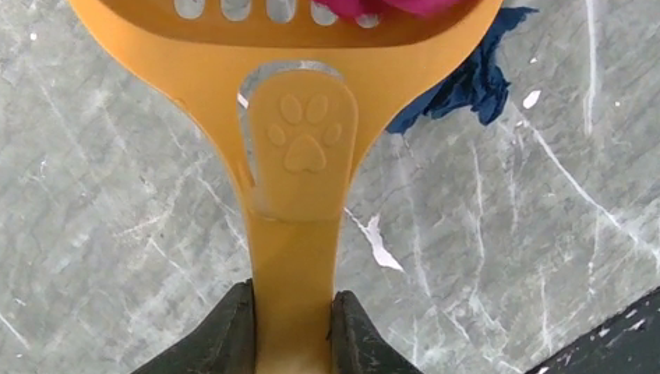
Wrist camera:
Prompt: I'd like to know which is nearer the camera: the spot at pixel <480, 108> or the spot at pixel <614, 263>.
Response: the spot at pixel <480, 108>

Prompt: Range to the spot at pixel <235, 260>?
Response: 24.9 centimetres

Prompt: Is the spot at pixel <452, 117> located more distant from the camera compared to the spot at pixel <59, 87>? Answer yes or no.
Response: yes

